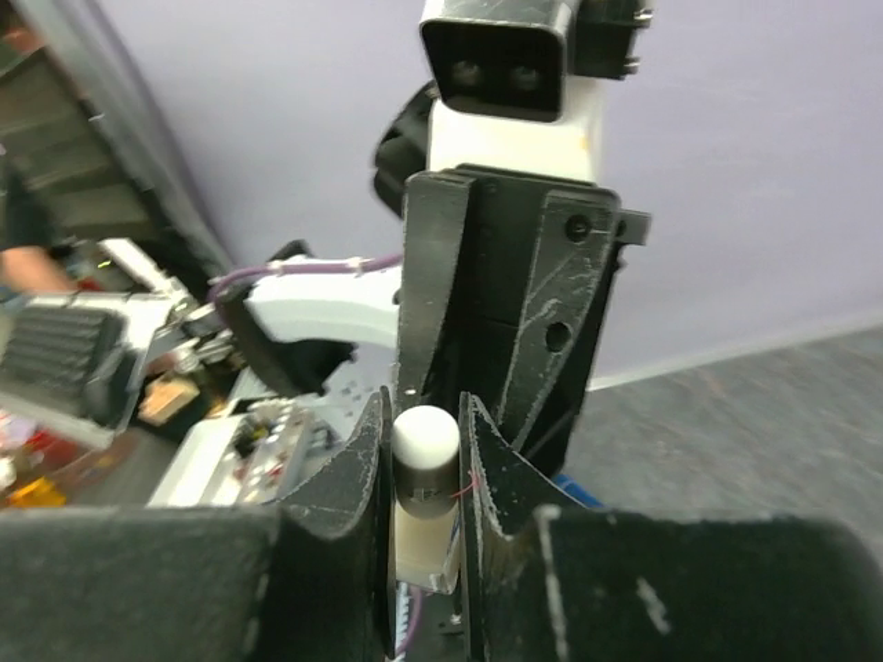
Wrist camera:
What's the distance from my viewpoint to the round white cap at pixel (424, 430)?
11.7 centimeters
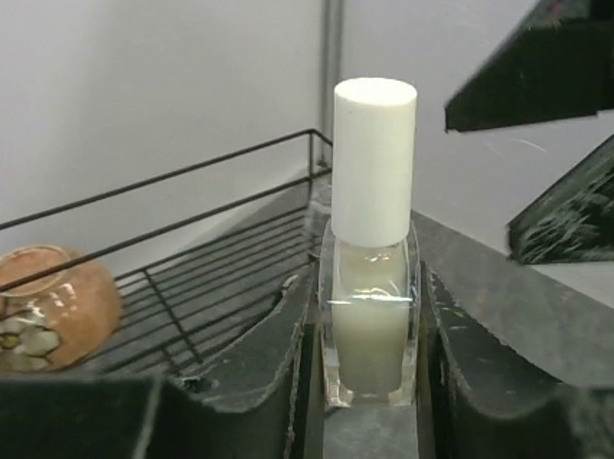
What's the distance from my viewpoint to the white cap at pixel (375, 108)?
9.9 centimeters
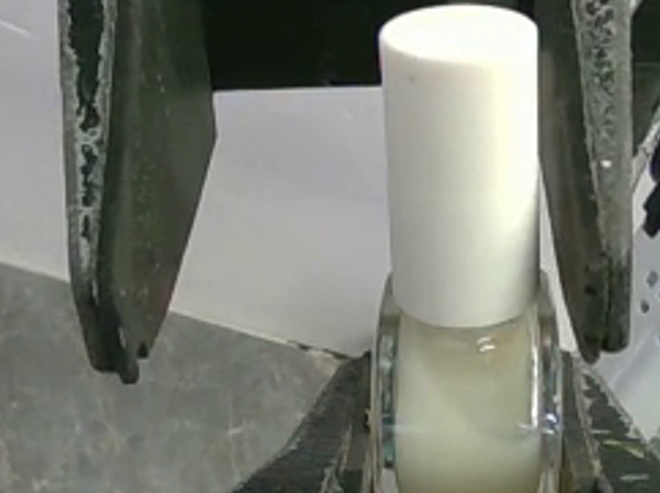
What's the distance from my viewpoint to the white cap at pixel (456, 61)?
9.9 centimeters
